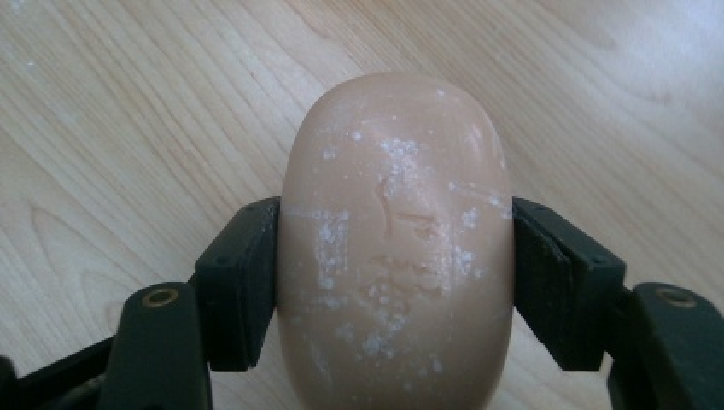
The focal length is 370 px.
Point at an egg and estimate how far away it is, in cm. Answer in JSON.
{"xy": [395, 240], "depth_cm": 7.7}
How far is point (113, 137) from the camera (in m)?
0.143
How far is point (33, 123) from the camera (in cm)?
14.2
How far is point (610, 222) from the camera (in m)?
0.150
